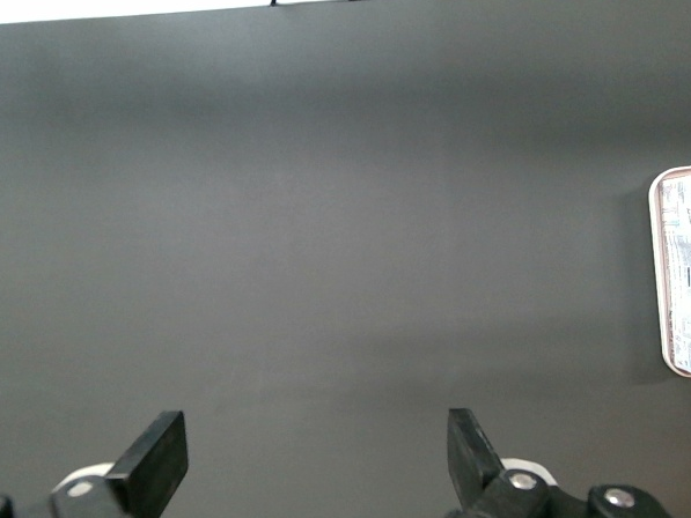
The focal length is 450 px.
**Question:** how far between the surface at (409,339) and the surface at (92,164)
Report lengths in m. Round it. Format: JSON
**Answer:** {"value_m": 0.46}

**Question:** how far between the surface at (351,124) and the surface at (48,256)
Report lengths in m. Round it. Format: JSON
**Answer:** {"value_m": 0.43}

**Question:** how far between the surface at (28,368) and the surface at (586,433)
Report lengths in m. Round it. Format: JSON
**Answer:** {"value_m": 0.73}

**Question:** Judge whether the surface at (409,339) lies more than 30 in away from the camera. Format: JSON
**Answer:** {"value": false}

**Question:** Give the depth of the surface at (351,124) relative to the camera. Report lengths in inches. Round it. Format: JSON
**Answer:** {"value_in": 22}

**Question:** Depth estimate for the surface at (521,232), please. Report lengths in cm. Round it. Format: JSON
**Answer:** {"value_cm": 57}

